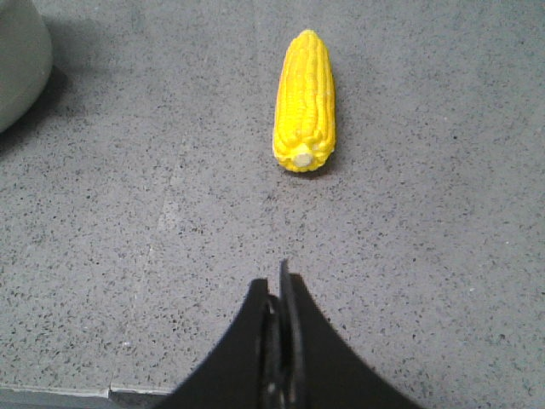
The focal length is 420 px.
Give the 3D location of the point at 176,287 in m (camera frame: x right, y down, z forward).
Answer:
(-0.063, 0.063, 0.285)

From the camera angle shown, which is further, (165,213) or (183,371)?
(165,213)

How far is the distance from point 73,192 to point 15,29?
0.462 feet

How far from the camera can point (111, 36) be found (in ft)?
1.589

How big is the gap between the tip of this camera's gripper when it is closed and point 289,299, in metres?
0.020

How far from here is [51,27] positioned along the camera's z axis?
50.0 cm

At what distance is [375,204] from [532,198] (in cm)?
11.8

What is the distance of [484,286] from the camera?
10.96 inches

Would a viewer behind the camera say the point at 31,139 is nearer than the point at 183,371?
No

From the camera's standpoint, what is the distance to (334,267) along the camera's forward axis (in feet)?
0.954

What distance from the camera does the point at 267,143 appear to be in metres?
0.369

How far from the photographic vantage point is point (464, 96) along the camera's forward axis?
0.398 meters

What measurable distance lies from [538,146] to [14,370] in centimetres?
41.9

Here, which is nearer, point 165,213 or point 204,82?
point 165,213

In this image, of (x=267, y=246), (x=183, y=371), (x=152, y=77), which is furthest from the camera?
(x=152, y=77)

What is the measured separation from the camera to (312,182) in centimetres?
33.9

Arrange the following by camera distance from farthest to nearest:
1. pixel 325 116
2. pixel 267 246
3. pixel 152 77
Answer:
pixel 152 77, pixel 325 116, pixel 267 246

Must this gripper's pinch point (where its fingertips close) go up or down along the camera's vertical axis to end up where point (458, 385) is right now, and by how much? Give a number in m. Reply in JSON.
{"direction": "down", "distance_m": 0.077}

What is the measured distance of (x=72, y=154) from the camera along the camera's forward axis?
36.7cm

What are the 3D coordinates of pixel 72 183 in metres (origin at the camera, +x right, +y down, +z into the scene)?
(-0.162, -0.009, 0.347)

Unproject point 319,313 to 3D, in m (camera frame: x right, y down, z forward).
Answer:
(0.011, 0.025, 0.090)

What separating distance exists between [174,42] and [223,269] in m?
0.296

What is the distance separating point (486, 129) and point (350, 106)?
119mm

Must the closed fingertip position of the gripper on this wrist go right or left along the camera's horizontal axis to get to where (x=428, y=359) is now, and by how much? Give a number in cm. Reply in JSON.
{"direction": "right", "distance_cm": 9.1}

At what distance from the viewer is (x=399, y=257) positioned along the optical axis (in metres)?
0.294

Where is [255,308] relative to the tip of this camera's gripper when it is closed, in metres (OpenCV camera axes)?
(-0.006, -0.007, -0.022)

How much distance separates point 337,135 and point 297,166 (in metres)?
0.069
